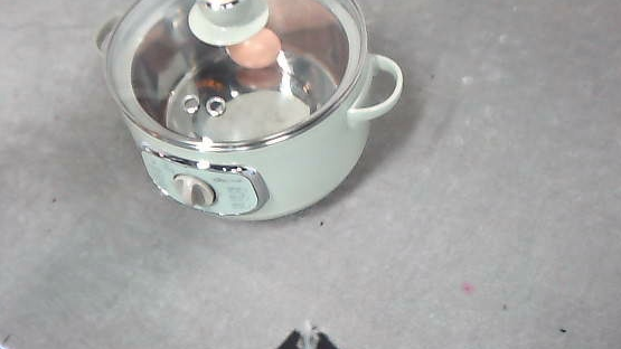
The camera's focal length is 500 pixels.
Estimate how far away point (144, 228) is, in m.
0.538
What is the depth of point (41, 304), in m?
0.507
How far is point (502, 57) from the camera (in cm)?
60.3
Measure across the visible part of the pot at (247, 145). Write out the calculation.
True size ≈ 24.2 cm
Edges: (141, 157), (360, 10)
Size in the image = √((360 - 141)² + (157 - 10)²) = 264 px
